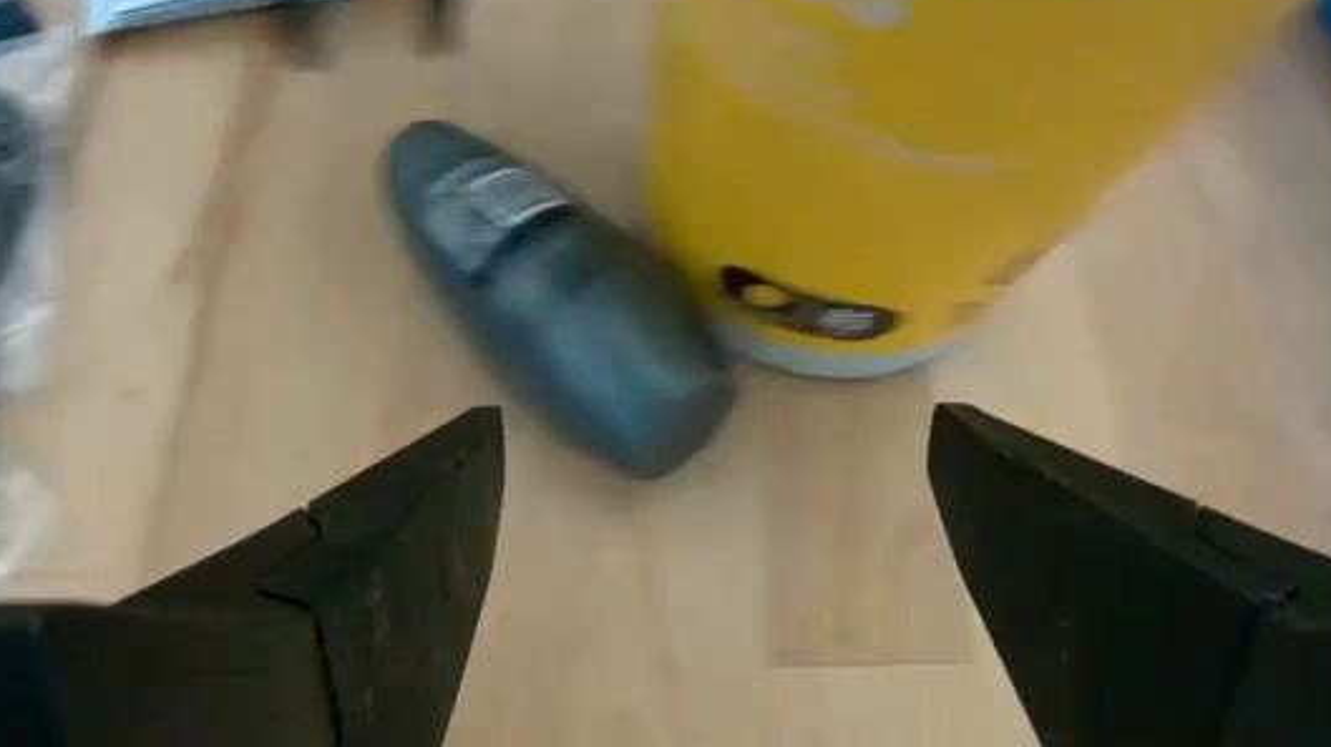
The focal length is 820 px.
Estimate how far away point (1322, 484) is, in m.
0.206
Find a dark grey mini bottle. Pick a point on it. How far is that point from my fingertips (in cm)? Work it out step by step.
Where the fingertips would meet: at (714, 436), depth ≈ 10.9 cm
Dark grey mini bottle: at (559, 333), depth ≈ 17.0 cm
Forward = object depth - fingertip depth = 17.0 - 10.9 = 6.1 cm
Right of the fingertips ≈ -2.6 cm
Down from the fingertips ≈ -1.1 cm
Total distance = √(forward² + right² + down²) = √(6.1² + (-2.6)² + (-1.1)²) = 6.7 cm
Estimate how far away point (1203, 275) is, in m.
0.231
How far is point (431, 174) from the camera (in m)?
0.207
